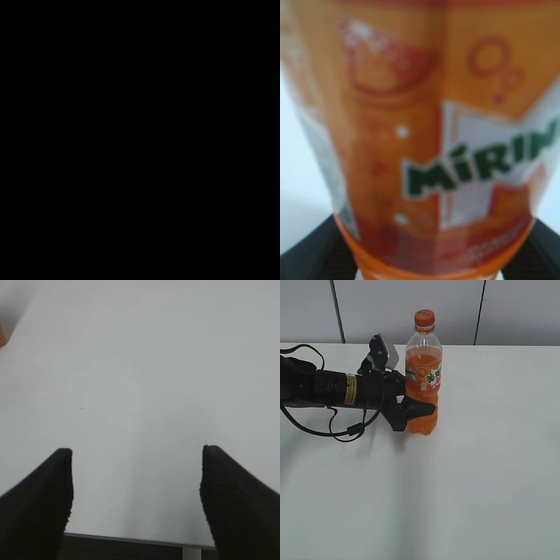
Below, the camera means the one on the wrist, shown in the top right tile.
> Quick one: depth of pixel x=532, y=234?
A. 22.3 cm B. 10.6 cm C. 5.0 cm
B
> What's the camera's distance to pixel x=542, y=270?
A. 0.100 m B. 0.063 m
A
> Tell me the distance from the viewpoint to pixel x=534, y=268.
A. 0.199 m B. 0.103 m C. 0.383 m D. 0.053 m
B
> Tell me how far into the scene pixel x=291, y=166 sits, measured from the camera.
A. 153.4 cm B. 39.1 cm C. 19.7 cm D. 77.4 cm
C
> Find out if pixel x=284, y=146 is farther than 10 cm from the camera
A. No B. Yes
B
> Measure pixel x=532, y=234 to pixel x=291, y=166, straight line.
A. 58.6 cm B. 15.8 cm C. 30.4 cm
B
